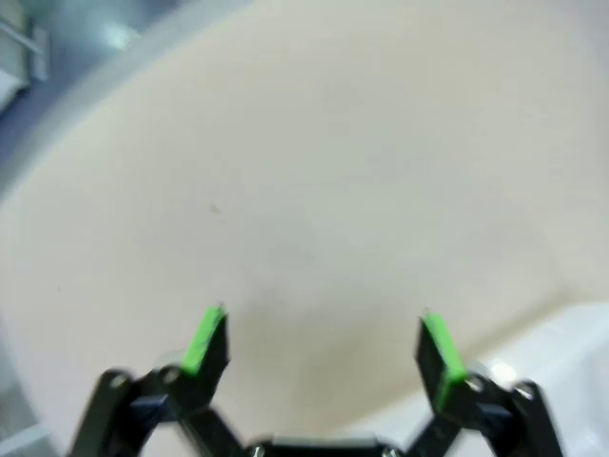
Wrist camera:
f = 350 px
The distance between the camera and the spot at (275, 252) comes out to 0.23 metres.
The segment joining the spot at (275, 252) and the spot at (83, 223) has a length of 0.16 metres.
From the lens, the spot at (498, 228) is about 0.22 metres away.
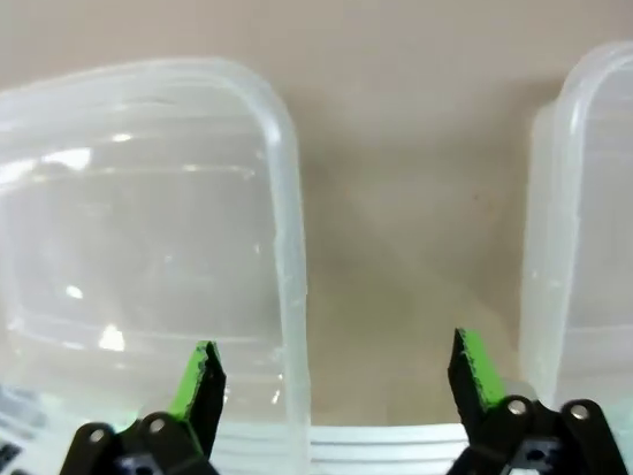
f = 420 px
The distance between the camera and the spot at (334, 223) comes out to 0.24 metres.
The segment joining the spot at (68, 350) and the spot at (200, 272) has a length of 0.17 metres.
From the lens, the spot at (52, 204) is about 0.28 metres away.
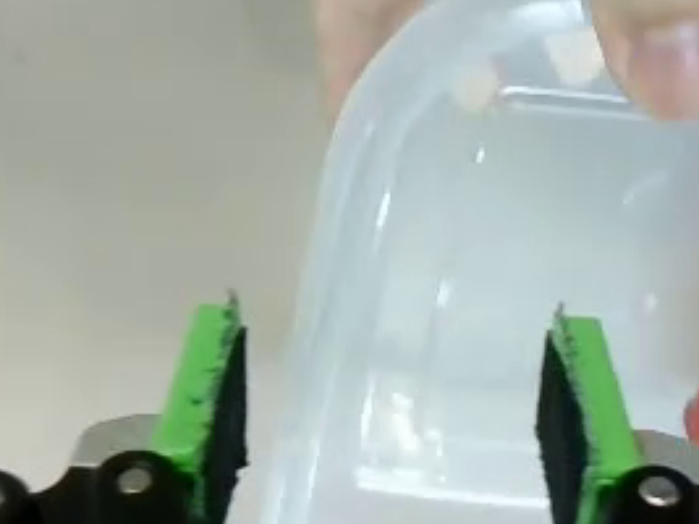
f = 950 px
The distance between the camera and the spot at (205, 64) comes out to 0.36 metres.
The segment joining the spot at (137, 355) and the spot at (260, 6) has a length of 0.15 metres.
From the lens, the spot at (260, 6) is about 0.35 metres away.
